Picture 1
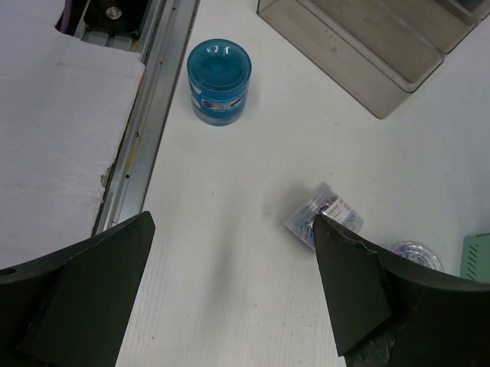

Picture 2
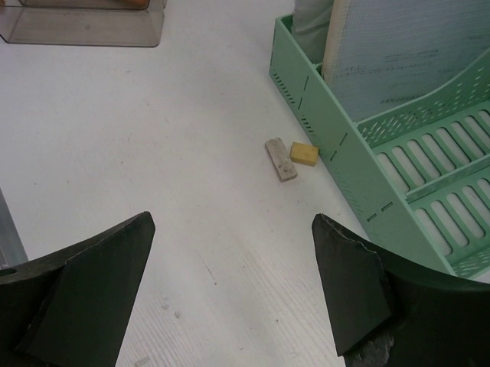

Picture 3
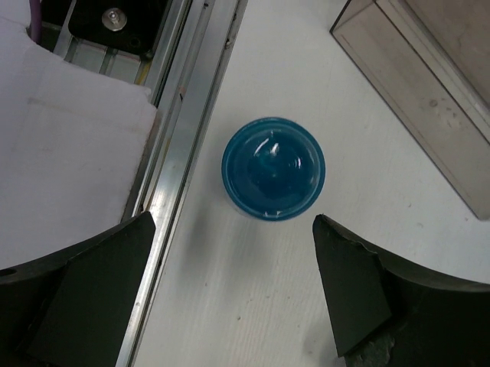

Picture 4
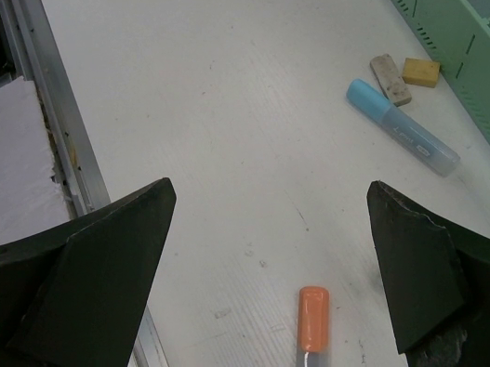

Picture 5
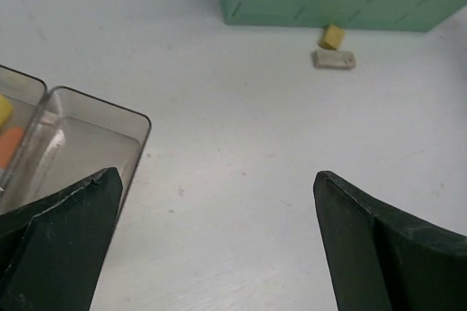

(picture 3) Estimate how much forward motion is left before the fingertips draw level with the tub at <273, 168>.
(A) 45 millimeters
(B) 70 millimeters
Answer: A
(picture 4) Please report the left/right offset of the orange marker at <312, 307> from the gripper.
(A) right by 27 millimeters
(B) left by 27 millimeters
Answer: A
